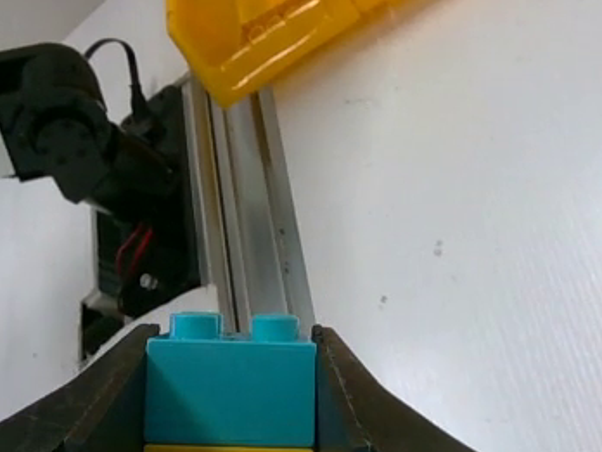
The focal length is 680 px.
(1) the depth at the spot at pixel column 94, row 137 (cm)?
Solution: 43.3
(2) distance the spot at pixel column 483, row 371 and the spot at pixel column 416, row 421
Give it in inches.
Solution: 9.7
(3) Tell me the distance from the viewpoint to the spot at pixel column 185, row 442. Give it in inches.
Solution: 4.6
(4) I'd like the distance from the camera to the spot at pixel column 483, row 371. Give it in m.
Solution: 0.325
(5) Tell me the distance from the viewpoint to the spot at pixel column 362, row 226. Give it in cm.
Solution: 40.4
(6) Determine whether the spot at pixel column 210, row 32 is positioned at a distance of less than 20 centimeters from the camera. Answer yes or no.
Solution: No.
